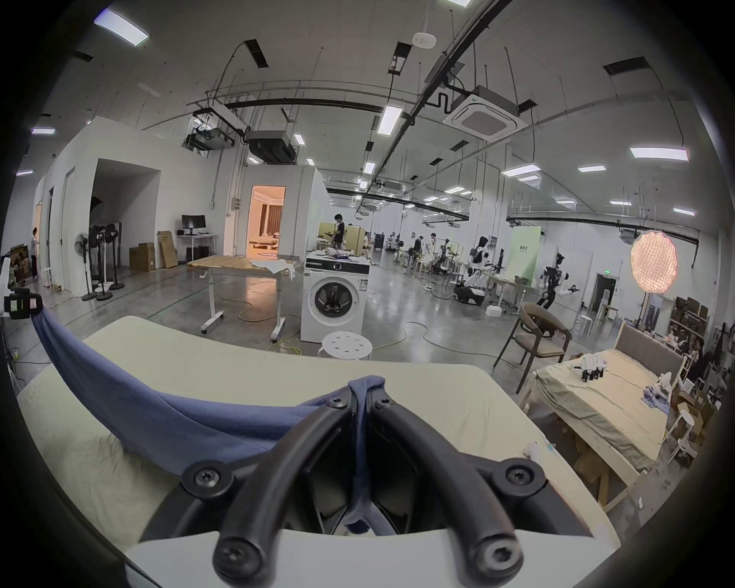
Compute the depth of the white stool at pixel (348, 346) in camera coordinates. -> About 51.0 in from the camera.
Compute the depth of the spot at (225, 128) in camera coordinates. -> About 161.3 in from the camera.
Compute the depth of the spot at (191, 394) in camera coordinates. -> About 19.4 in from the camera.
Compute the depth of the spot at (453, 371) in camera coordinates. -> About 35.7 in from the camera.
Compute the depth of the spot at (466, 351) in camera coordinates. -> About 92.7 in from the camera.
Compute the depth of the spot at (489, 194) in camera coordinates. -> About 233.1 in from the camera.
